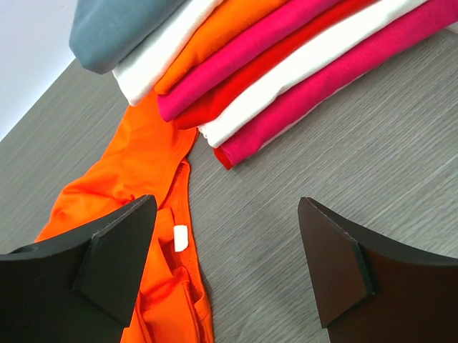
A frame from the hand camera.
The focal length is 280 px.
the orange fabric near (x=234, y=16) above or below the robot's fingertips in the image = above
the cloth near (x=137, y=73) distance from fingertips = 135 mm
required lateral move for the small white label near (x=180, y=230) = left
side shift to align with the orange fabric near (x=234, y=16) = 5 mm right
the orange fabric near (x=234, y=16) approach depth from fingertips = 125 mm
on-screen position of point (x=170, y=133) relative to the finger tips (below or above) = above
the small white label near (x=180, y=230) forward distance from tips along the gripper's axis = 54 mm
